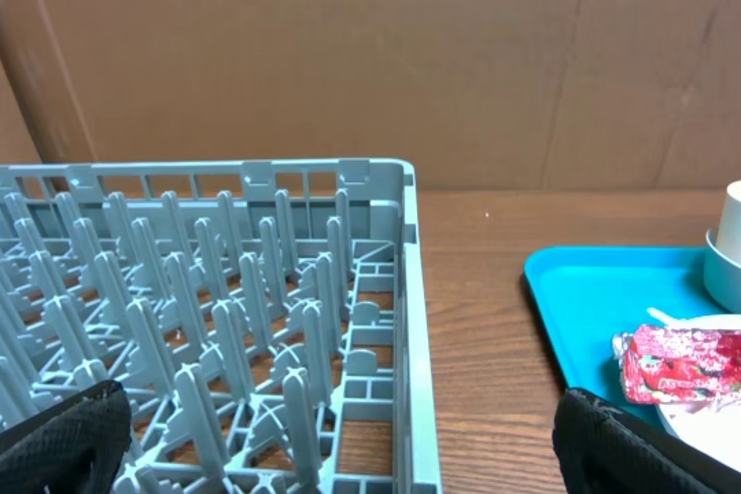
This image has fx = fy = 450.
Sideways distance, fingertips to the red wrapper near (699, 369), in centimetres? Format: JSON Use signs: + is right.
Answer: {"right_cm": 21.3}
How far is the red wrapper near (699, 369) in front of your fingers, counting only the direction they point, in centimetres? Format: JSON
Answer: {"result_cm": 13.5}
